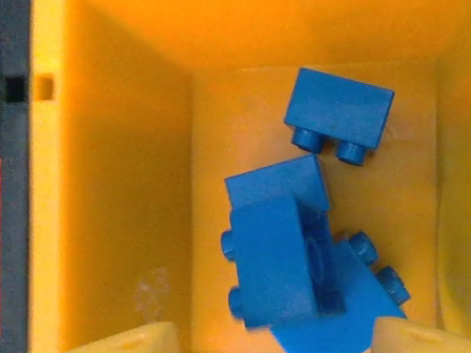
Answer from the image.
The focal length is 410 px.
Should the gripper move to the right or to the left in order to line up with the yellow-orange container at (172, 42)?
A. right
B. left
B.
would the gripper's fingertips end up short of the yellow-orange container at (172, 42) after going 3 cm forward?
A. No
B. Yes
B.
